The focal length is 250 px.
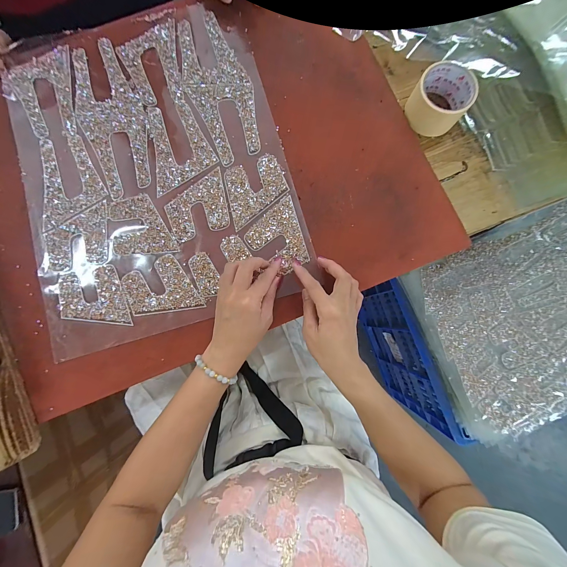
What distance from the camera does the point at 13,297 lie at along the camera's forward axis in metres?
0.38

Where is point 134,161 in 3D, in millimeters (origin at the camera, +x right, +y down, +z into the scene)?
(-244, -200, 403)

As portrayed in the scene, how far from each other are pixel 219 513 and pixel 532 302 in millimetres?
737

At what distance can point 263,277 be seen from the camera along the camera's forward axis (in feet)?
1.11

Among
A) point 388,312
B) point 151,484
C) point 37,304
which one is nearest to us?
point 151,484

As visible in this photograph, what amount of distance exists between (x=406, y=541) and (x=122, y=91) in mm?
666

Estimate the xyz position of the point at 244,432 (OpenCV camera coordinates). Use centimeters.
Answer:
(-6.1, 23.6, 39.1)

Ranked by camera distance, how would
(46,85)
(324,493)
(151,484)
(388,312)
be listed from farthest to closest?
(388,312), (46,85), (151,484), (324,493)

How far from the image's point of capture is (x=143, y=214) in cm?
39.3

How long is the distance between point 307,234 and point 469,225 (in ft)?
0.86

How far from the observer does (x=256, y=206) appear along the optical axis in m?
0.39

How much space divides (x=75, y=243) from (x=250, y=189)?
0.29m

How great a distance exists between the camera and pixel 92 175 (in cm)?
40.2

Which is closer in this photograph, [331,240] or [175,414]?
[175,414]

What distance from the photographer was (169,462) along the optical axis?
11.90 inches

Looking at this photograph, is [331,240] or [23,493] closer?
[331,240]

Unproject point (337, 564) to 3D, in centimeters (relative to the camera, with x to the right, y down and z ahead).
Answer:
(3.9, 20.3, 17.9)

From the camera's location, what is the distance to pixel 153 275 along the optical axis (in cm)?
38.2

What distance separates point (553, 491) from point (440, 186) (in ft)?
4.75

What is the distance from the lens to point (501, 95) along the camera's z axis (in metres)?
0.40

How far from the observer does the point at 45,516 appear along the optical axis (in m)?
0.52

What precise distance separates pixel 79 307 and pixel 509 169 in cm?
70.7
